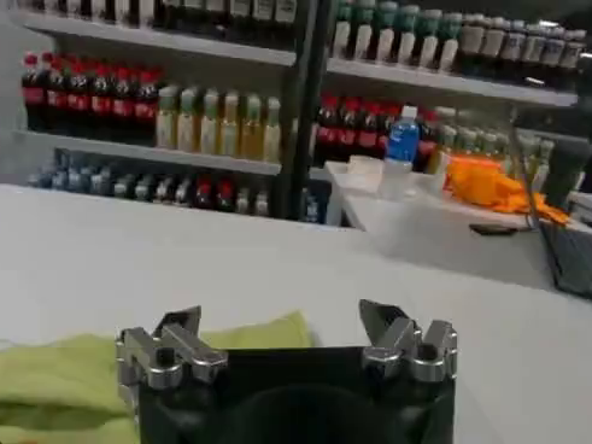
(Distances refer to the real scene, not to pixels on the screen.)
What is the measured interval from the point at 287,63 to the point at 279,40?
0.082 meters

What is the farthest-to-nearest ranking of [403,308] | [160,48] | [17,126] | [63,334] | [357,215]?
[160,48] → [17,126] → [357,215] → [403,308] → [63,334]

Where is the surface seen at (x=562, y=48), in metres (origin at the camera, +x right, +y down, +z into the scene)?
(0.886, -0.575, 1.379)

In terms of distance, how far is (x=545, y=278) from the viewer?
2.086 feet

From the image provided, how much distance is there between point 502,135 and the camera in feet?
4.865

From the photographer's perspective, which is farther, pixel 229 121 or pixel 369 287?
pixel 229 121

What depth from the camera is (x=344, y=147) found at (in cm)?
141.5

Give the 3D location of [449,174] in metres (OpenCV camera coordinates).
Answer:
(0.397, -0.124, 1.064)

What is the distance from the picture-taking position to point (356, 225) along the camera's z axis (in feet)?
2.525

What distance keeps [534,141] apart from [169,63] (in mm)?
1387

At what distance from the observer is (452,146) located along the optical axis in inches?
56.21

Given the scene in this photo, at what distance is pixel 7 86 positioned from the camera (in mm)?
1260

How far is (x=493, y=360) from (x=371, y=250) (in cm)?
25.5

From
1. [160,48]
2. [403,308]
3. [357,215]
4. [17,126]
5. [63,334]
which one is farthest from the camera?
[160,48]

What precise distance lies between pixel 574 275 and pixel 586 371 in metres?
0.258

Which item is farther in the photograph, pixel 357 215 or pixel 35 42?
pixel 35 42

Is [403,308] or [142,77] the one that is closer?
[403,308]

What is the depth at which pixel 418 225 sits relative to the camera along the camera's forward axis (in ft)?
2.601

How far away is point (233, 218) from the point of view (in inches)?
25.77

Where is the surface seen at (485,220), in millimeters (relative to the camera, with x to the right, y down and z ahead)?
(413, -4, 895)

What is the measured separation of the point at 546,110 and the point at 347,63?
2.716 ft

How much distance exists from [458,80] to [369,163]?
1.666 ft

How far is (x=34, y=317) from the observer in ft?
1.129
